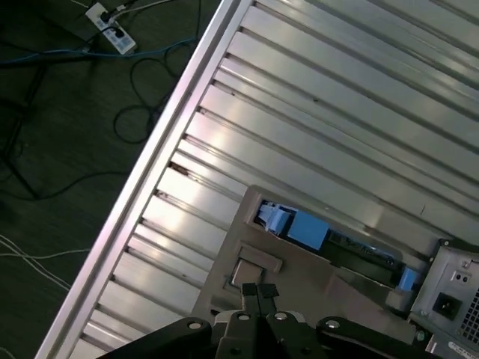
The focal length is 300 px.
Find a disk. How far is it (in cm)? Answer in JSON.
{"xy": [296, 225], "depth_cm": 21.9}
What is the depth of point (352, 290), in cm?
31.2
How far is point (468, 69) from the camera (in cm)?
39.6
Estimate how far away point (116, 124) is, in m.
1.217
